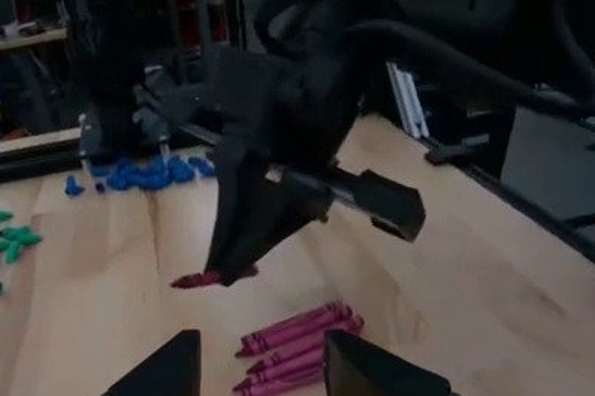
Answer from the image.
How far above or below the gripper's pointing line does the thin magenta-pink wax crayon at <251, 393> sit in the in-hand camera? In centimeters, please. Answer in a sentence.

To line the gripper up with the thin magenta-pink wax crayon at <251, 393> in its own frame, it must move 12 cm down.

